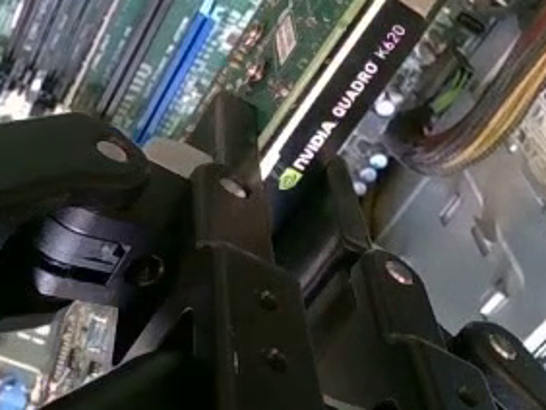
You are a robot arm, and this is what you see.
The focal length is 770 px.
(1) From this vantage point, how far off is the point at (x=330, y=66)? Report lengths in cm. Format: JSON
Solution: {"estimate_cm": 13.2}
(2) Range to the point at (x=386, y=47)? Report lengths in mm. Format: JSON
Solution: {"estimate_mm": 130}
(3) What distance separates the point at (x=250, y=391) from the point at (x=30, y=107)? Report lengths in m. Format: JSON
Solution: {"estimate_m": 0.296}
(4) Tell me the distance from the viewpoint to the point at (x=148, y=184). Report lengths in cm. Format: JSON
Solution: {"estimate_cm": 11.6}
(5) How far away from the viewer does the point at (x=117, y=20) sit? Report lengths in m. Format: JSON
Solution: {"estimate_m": 0.336}
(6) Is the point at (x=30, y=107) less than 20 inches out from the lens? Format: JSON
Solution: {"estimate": true}
